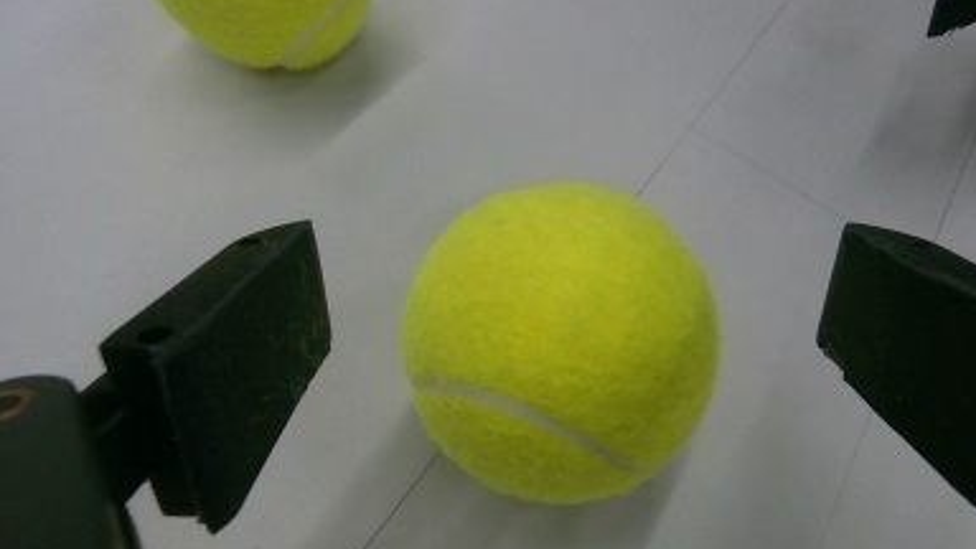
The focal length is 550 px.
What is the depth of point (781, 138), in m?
0.20
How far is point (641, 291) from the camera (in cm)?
9.2
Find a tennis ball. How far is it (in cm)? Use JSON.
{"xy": [560, 336], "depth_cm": 8.8}
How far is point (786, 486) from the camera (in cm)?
14.3
